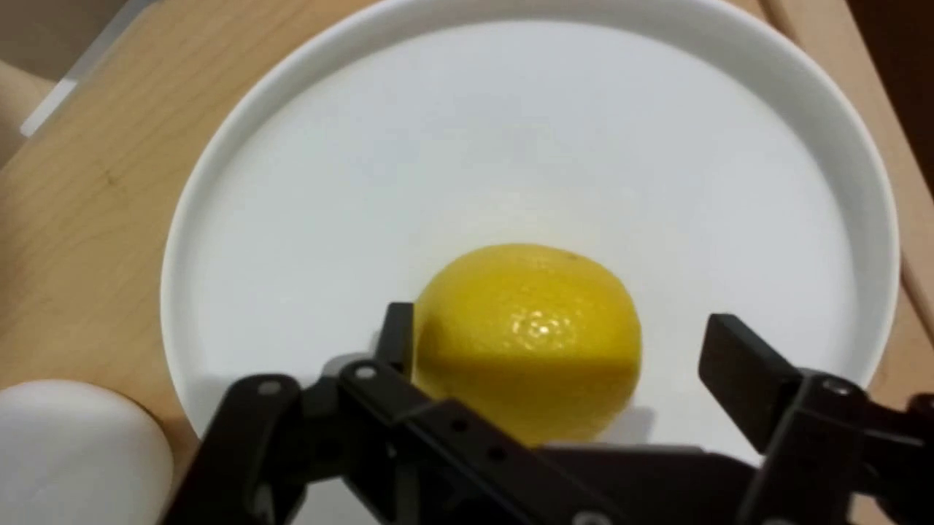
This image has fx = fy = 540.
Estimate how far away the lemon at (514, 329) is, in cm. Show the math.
Physical size ≈ 7.2 cm
Edge pixels: (427, 284), (633, 391)
Apparent size = √((633 − 427)² + (391 − 284)²) = 232 px
Distance = focal length × physical size / apparent size = 540 × 7.2 / 232 = 16.8 cm
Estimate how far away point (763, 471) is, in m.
0.081
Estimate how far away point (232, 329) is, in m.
0.208
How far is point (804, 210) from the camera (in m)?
0.180
